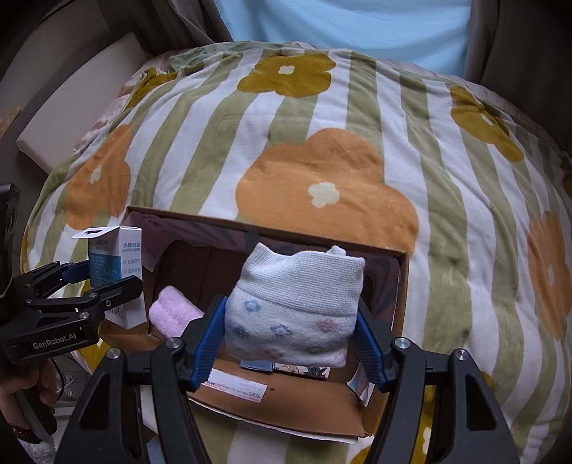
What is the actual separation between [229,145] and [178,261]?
235mm

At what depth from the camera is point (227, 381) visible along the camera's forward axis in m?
0.188

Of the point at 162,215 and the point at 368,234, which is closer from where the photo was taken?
the point at 162,215

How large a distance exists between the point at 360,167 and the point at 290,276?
29.2cm

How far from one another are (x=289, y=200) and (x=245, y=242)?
0.113 m

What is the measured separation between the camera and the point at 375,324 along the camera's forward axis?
8.5 centimetres

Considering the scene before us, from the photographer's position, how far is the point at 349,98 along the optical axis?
387 mm

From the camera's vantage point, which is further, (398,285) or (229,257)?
(229,257)

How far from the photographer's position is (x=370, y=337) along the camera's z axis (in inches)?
3.07

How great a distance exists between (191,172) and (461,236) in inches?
18.34

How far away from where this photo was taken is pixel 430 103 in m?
0.376

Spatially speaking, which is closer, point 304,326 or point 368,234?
point 304,326

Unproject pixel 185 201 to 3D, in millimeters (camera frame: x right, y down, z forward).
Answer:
(-175, -73, 346)

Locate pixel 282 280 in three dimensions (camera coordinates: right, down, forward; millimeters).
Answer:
(-2, 17, 101)

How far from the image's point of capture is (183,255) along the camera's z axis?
0.971 feet

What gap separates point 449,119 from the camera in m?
0.344

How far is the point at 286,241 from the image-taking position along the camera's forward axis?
7.56 inches
